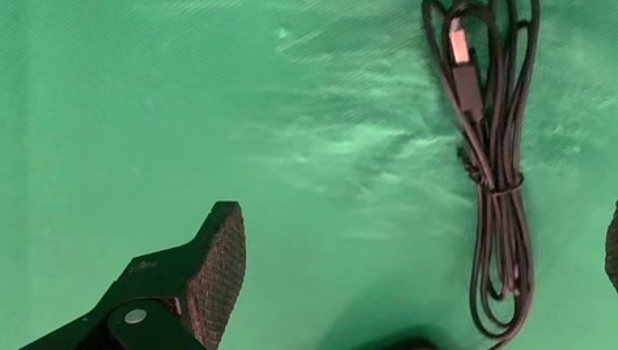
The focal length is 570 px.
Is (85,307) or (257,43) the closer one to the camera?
(257,43)

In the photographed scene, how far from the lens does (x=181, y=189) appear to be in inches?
10.14

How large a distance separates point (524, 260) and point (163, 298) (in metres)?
0.176

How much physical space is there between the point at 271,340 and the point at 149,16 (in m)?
0.158

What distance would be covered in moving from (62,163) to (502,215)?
18.9 centimetres

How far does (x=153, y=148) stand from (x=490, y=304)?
0.540 feet

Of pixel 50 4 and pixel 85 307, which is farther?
pixel 85 307

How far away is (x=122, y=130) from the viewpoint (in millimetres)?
250

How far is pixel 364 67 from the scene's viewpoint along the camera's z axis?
22.2cm

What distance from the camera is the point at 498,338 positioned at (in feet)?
0.848

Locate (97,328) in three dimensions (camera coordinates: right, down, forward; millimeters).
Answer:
(-37, 27, 106)

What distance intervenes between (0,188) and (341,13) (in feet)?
0.555

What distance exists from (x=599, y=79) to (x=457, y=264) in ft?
0.326

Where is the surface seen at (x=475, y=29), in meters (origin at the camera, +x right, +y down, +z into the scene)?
(0.063, -0.055, 0.209)

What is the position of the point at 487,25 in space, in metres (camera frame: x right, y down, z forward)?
(0.065, -0.055, 0.203)

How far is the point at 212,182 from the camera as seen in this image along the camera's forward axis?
25.4 cm

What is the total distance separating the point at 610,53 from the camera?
0.204 m

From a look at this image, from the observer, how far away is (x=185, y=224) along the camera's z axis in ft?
0.868

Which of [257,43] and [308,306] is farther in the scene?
[308,306]

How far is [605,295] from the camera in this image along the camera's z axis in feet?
0.805

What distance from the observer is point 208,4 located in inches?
8.78
